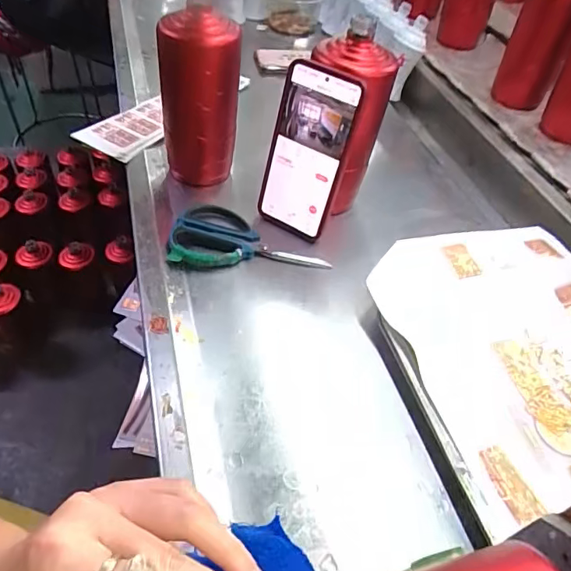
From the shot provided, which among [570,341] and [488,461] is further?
[570,341]

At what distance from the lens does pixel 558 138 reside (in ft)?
2.417

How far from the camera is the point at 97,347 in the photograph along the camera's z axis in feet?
3.648

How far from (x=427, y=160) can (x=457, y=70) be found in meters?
0.255

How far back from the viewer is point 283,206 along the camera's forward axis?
53.8cm

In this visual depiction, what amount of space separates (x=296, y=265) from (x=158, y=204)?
0.178 m

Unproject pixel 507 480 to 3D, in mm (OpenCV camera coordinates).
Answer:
(166, 146, 375)

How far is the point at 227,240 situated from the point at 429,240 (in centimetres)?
20.8

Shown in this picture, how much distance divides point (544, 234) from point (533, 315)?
109 millimetres

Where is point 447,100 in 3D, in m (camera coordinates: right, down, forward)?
(0.254, -0.292, 0.787)

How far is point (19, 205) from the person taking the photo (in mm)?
1163

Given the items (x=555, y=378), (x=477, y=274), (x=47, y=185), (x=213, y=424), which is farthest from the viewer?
(x=47, y=185)

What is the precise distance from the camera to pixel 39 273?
3.706 feet

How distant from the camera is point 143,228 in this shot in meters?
0.511

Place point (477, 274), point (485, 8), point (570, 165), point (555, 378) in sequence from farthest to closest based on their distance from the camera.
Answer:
point (485, 8) → point (570, 165) → point (477, 274) → point (555, 378)

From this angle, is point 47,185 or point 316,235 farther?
point 47,185

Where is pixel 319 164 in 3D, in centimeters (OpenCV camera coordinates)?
(3.4, -12.1, 49.5)

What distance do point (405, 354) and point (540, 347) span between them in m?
0.139

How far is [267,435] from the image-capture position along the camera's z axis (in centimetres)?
37.9

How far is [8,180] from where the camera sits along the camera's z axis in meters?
1.251

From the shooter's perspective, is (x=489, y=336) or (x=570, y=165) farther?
(x=570, y=165)

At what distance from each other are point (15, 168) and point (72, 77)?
0.771 m

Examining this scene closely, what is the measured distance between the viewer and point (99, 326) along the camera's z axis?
3.744ft
